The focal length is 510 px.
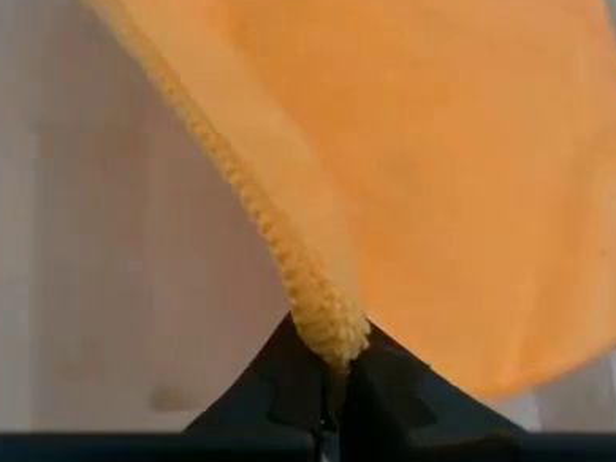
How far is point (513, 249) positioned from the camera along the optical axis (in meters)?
0.271

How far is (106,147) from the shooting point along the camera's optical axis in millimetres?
232

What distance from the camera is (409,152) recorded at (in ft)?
0.872

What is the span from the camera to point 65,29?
23.8 cm

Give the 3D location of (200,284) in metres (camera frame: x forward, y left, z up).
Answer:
(0.231, 0.049, -0.024)

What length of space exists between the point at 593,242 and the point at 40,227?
0.277 meters

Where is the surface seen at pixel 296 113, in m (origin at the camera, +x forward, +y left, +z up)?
(0.252, 0.006, 0.057)

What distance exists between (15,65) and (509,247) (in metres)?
0.256

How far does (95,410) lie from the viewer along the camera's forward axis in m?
0.210

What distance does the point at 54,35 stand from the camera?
9.28 inches

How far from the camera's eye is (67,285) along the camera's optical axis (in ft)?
0.711

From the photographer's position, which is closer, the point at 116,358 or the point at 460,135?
the point at 116,358

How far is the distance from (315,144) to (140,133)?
0.274 ft

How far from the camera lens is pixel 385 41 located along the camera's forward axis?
0.901 ft

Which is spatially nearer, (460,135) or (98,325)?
(98,325)

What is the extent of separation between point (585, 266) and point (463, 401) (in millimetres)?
250

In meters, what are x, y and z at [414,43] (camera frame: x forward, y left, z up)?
(0.279, -0.056, 0.100)

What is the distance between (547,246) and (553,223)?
0.013 metres

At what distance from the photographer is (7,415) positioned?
201mm

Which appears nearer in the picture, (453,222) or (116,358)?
(116,358)

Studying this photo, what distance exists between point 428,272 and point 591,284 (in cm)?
9.4
